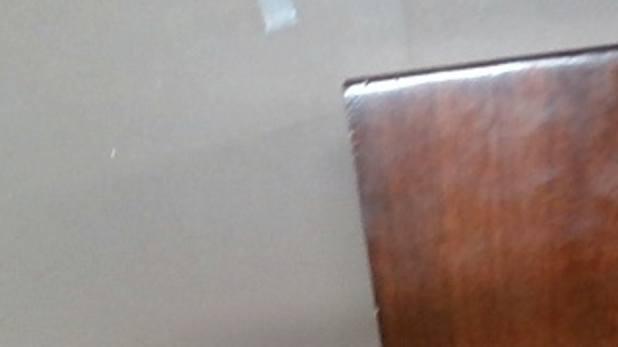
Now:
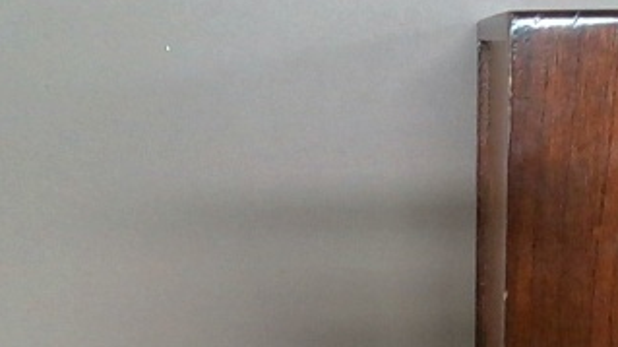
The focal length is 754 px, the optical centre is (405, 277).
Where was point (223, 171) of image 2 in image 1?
[171, 252]
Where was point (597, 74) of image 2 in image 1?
[419, 121]
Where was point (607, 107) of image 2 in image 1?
[432, 146]
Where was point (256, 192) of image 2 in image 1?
[201, 268]
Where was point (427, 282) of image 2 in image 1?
[361, 330]
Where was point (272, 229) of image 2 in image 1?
[218, 299]
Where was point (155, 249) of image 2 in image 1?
[118, 328]
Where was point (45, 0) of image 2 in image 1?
[7, 125]
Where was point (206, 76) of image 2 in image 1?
[147, 172]
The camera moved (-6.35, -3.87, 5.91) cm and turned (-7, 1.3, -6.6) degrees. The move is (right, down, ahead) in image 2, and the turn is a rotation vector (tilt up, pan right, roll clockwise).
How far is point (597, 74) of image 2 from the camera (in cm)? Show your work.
In image 1: (419, 121)
Lens distortion: small
With the camera's turn undone = (419, 121) rotated by (7, -1.3, 6.6) degrees = (426, 24)
Shift in x = 426 − 597 = -171 px
Pixels from centre = 426 − 405 = 21 px
Depth = (focal length × move right − pixels from centre × move ahead) ÷ shift = (754 × (-6.35) − 21 × 5.91) ÷ (-171) = (-4787.9 − 124.11) ÷ (-171) = -4912.01 ÷ (-171) = 28.7 cm
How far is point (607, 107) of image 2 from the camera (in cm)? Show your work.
In image 1: (432, 146)
Lens distortion: small
With the camera's turn undone = (432, 146) rotated by (7, -1.3, 6.6) degrees = (436, 52)
Shift in x = 436 − 607 = -171 px
Pixels from centre = 436 − 405 = 31 px
Depth = (focal length × move right − pixels from centre × move ahead) ÷ shift = (754 × (-6.35) − 31 × 5.91) ÷ (-171) = (-4787.9 − 183.21) ÷ (-171) = -4971.11 ÷ (-171) = 29.1 cm
